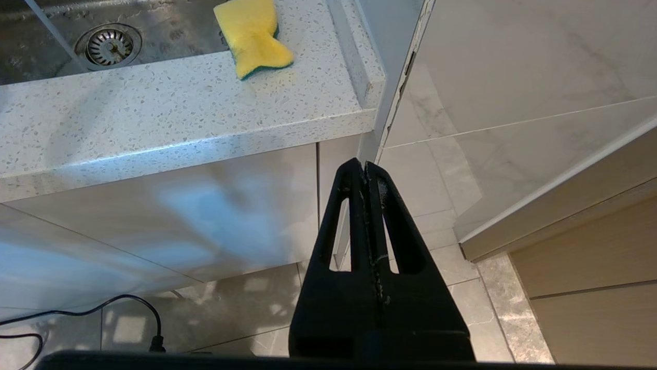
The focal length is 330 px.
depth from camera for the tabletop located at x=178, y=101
Around 320mm
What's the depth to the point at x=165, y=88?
Around 325mm
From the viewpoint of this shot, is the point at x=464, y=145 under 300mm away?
No
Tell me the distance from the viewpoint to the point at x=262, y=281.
Around 1024mm
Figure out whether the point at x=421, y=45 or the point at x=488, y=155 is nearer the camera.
The point at x=421, y=45
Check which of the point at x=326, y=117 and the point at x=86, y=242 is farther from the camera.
The point at x=86, y=242
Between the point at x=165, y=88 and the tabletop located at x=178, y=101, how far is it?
Around 21mm
